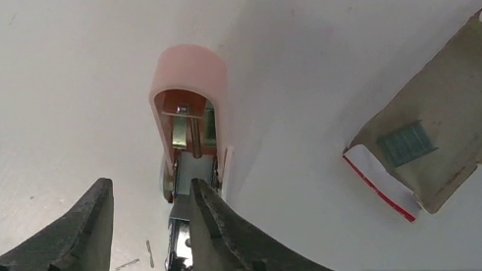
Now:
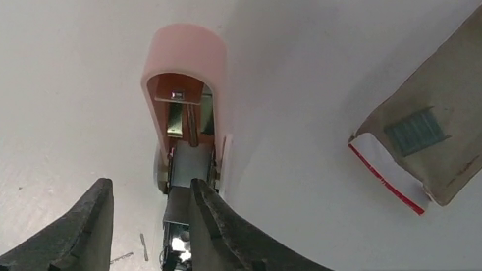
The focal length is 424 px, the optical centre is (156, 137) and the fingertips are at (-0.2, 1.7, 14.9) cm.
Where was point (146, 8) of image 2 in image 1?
[152, 26]
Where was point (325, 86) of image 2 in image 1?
[320, 101]
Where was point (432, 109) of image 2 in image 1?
[421, 122]
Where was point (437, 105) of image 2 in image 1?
[426, 118]
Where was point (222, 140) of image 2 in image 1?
[223, 152]
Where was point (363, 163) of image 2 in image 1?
[357, 173]
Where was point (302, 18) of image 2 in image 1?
[298, 37]
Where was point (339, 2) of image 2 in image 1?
[332, 22]
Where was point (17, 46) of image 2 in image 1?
[30, 61]
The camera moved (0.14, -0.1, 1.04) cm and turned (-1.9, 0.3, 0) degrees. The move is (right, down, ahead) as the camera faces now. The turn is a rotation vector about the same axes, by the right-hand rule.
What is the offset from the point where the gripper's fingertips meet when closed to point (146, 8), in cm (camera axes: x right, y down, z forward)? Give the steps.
In image 1: (152, 26)
Lens distortion: small
With the camera's turn undone = (152, 26) rotated by (1.9, -0.3, 0) degrees = (150, 11)
Parallax in x = 150 − 146 = 4 px, too small to triangulate
Depth by eye ≈ 18.1 cm
Right of the camera = (x − centre x) × depth ÷ focal length = (146 − 156) × 18.1 ÷ 424 = -0.4 cm
Down from the camera = (y − centre y) × depth ÷ focal length = (8 − 137) × 18.1 ÷ 424 = -5.5 cm
From the fingertips = (right, down, depth) − fingertips = (-0.4, -5.5, 18.1) − (-0.2, 1.7, 14.9) = (-0.2, -7.2, 3.2) cm
Between the fingers? no
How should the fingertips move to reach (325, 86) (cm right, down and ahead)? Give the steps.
In image 1: (320, 101)
Lens distortion: small
With the camera's turn undone = (320, 101) rotated by (1.9, -0.3, 0) degrees = (318, 87)
Parallax in x = 318 − 325 = -7 px, too small to triangulate
Depth by eye ≈ 16.6 cm
Right of the camera = (x − centre x) × depth ÷ focal length = (325 − 156) × 16.6 ÷ 424 = 6.6 cm
Down from the camera = (y − centre y) × depth ÷ focal length = (86 − 137) × 16.6 ÷ 424 = -2.0 cm
From the fingertips = (right, down, depth) − fingertips = (6.6, -2.0, 16.6) − (-0.2, 1.7, 14.9) = (6.8, -3.7, 1.7) cm
Between the fingers? no
